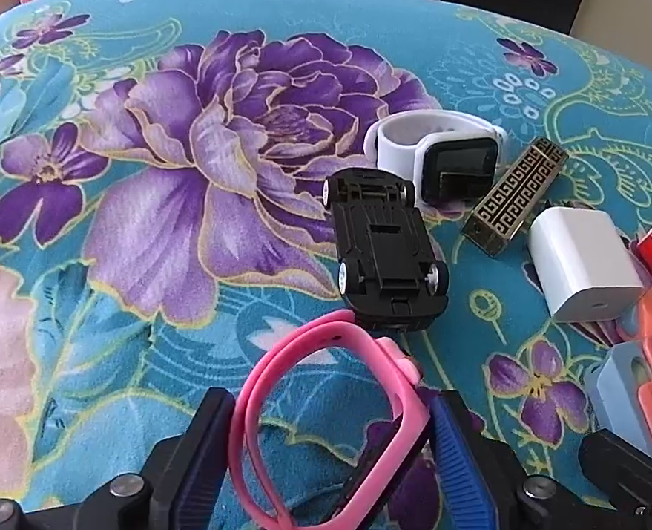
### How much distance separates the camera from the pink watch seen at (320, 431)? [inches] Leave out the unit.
5.4

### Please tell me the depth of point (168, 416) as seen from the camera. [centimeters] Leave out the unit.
13.5

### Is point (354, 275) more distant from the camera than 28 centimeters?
Nope.

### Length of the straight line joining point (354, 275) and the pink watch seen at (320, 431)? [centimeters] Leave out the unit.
5.1

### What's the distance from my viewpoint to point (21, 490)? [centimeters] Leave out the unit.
11.2

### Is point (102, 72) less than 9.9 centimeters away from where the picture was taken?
Nope.

